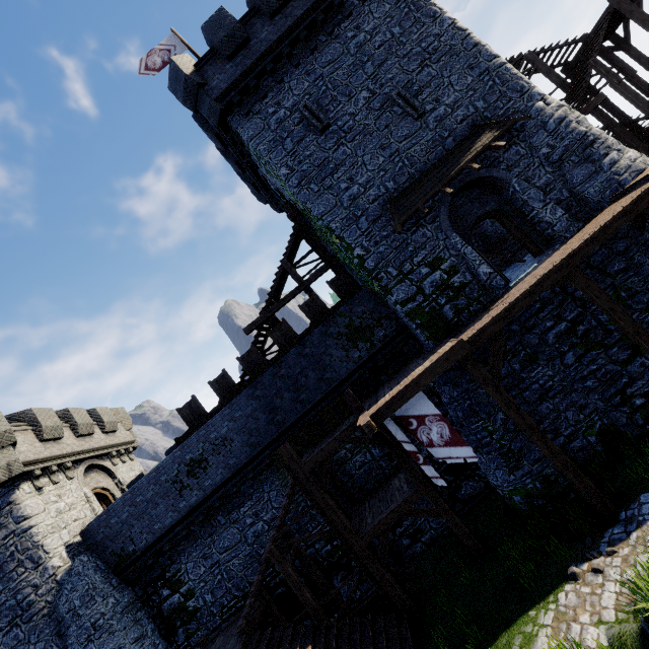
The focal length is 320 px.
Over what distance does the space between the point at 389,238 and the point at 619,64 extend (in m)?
15.9

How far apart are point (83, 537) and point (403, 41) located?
26321 millimetres

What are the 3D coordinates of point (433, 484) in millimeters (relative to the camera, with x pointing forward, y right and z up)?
(13875, 4661, -6829)

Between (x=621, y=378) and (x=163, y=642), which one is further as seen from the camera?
(x=163, y=642)

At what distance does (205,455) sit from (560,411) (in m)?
14.4

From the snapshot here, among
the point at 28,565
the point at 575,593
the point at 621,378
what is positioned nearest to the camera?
the point at 575,593

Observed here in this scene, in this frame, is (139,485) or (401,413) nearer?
(401,413)

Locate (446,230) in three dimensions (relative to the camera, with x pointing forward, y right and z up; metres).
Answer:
(12.82, 4.83, 3.71)

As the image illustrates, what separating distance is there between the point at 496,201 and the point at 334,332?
884cm

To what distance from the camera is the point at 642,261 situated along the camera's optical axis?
11.3 meters

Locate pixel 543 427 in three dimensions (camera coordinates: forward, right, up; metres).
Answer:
(10.87, 7.32, -3.45)

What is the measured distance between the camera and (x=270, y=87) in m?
14.6

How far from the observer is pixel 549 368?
11.3 meters

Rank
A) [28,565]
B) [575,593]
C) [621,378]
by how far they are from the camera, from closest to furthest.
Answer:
[575,593] → [621,378] → [28,565]

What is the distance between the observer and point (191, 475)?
15.0 meters

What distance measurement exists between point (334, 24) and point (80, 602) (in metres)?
26.5

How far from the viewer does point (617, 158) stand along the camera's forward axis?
11.8m

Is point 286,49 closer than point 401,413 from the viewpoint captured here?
No

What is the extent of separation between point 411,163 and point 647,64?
1691 cm

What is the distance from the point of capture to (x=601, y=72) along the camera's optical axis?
49.5 feet

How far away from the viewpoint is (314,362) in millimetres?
15117

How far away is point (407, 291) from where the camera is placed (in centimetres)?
1297

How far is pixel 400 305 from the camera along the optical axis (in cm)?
1309
